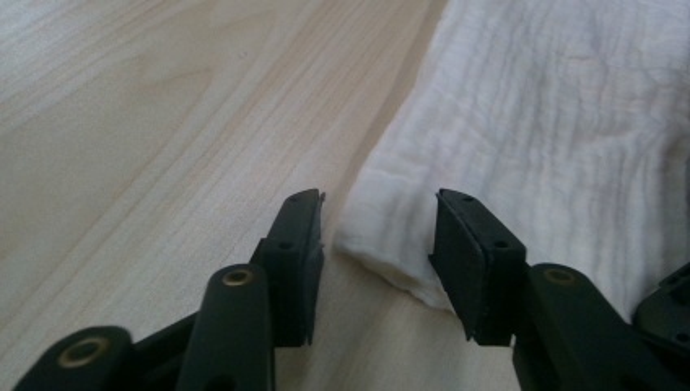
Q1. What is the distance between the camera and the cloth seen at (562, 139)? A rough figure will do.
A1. 0.16m

